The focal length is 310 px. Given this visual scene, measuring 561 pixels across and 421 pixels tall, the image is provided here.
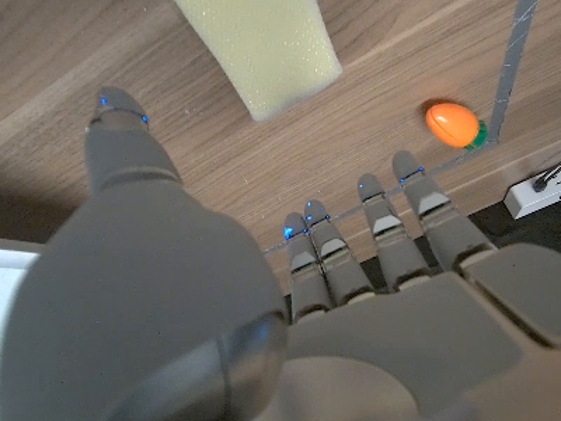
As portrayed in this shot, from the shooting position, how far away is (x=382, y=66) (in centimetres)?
25.5

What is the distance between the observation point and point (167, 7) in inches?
7.83

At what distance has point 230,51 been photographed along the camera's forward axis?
20.1 cm

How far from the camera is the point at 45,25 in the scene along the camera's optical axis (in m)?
0.196

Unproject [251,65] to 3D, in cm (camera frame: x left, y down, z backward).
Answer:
(1.7, -8.5, -20.7)

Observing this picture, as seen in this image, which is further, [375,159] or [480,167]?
[480,167]

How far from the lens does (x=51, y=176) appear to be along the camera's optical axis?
0.941ft

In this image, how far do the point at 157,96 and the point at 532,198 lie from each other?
581 mm

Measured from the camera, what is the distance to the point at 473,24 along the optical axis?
0.238 m

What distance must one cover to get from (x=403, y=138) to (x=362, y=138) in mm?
52

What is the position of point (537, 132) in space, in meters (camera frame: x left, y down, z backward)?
(-0.348, -0.097, -0.386)

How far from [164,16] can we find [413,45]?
0.180 m

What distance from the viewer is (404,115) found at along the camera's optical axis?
309 millimetres

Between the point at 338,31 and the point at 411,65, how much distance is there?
0.256ft

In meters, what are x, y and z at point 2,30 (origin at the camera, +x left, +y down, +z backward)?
(0.149, -0.089, -0.194)

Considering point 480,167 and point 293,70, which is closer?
point 293,70

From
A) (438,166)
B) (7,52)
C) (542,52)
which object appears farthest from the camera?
(438,166)

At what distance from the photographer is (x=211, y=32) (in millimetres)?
193

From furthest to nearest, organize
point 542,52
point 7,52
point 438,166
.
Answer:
point 438,166 > point 542,52 > point 7,52

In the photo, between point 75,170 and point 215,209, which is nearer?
point 75,170

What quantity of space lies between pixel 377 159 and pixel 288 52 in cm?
19.8

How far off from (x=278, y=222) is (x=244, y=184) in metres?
0.108

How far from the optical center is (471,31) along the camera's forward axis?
24.3 centimetres
